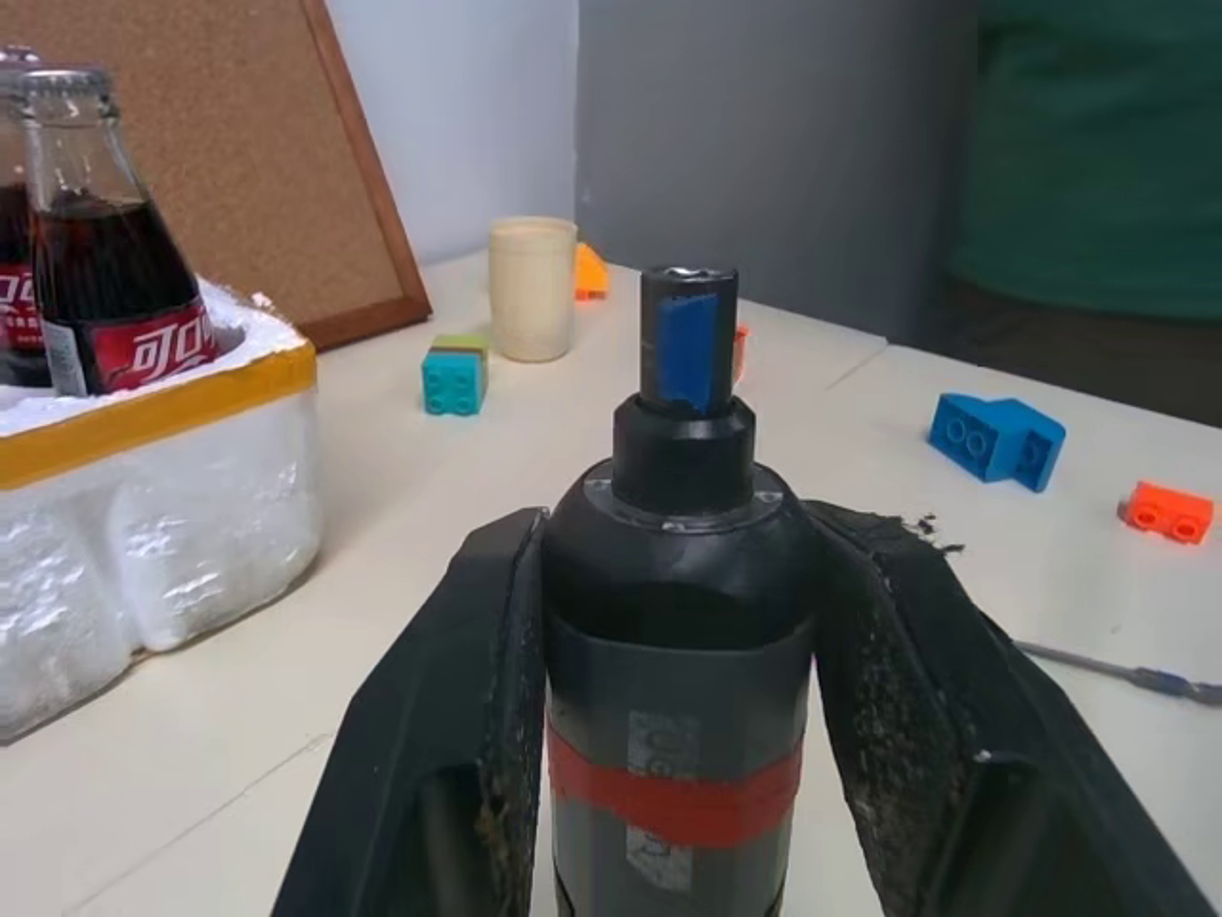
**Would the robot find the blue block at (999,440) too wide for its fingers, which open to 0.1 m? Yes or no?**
No

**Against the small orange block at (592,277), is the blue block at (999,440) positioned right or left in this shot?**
Right

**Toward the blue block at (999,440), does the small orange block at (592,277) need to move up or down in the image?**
Down

